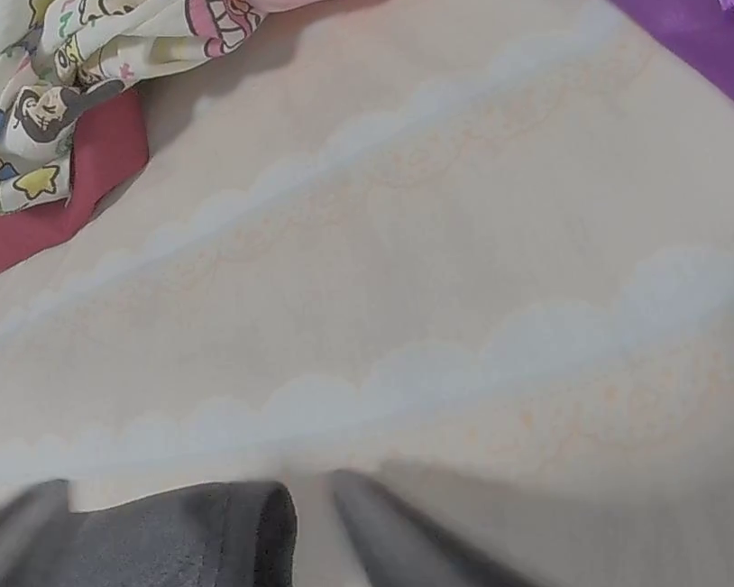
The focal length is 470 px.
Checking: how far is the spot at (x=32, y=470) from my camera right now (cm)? 15.2
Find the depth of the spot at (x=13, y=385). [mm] 179
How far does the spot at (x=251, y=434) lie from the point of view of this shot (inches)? 4.9
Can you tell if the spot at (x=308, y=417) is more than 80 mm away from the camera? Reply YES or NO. YES.
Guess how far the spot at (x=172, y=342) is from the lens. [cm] 14.9
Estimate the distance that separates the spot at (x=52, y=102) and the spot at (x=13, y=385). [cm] 13.8
